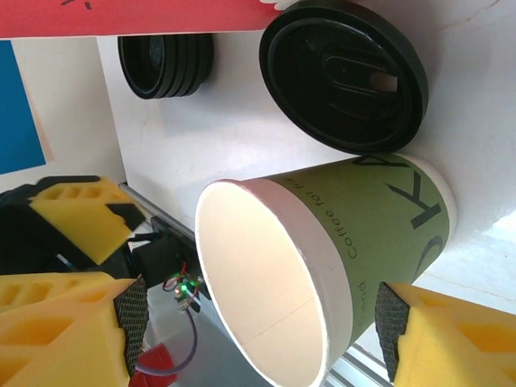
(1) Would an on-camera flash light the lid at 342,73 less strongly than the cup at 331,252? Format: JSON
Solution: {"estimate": "yes"}
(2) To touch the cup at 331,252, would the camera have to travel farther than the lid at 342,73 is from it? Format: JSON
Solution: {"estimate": "no"}
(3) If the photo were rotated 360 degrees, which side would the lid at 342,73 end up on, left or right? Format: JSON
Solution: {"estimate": "right"}
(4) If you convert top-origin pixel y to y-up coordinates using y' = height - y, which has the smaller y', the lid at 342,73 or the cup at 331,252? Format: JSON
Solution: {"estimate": "the cup"}
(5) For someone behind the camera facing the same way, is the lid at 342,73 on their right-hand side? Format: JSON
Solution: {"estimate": "yes"}
